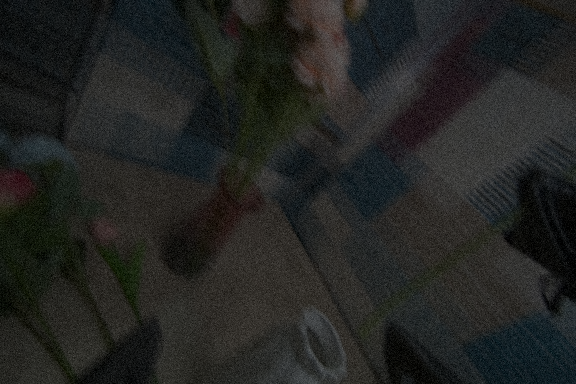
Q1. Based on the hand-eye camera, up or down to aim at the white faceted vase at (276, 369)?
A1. down

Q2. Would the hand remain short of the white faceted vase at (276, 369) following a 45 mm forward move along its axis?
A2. yes

